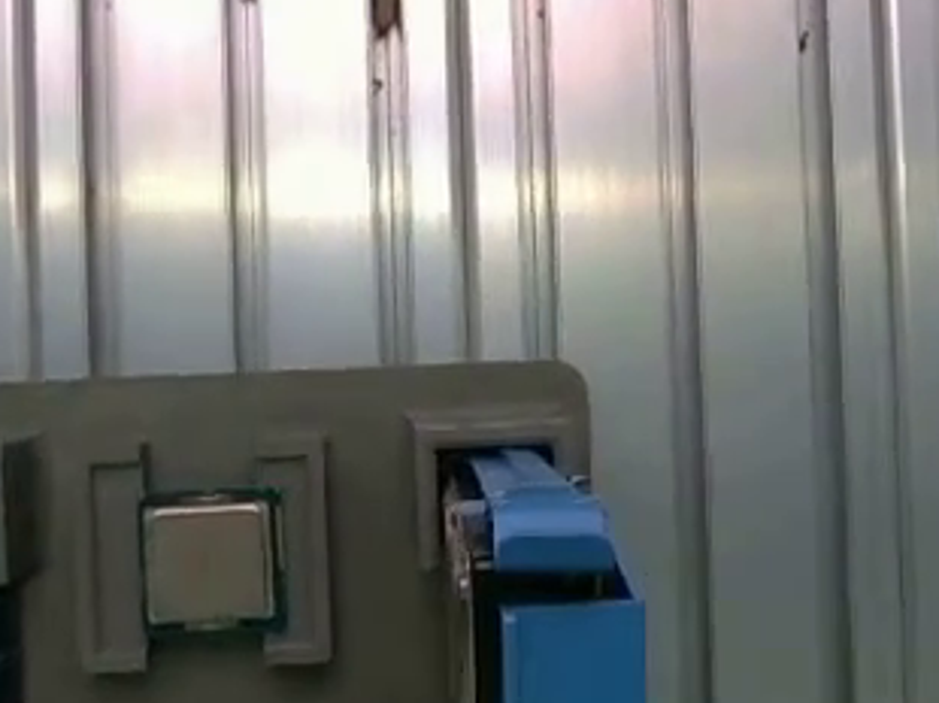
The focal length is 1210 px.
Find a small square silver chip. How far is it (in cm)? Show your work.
Position in the image: (204, 549)
Edges: (143, 563), (274, 563)
Apparent size = 274 − 143 = 131 px
Actual size ≈ 3.3 cm
Depth = focal length × actual size / apparent size = 1210 × 3.3 / 131 = 30.5 cm
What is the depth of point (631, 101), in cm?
33.7
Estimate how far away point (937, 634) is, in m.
0.337
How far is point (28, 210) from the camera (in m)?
0.330
